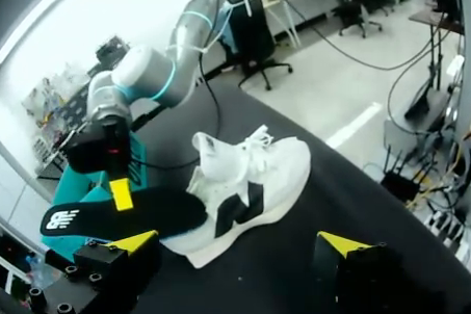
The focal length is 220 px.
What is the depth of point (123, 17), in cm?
228.4
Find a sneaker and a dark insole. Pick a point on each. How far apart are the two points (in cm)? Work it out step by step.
Sneaker: pixel (249, 184), depth ≈ 32.4 cm
Dark insole: pixel (172, 212), depth ≈ 26.0 cm
Difference in the image plane ≈ 10.3 cm
Depth difference = 32.4 - 26.0 = 6.4 cm
Distance = √(difference in the image plane² + depth difference²) = √(10.3² + 6.4²) = 12.1 cm
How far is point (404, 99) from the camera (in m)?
1.342
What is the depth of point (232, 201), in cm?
31.1
